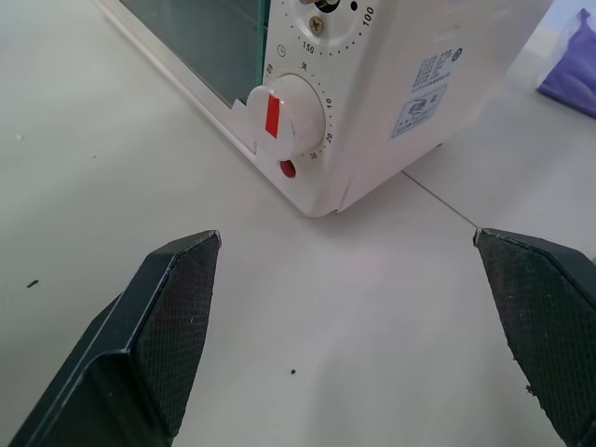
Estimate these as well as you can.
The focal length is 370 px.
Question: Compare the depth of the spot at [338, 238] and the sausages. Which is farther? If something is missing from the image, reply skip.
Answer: skip

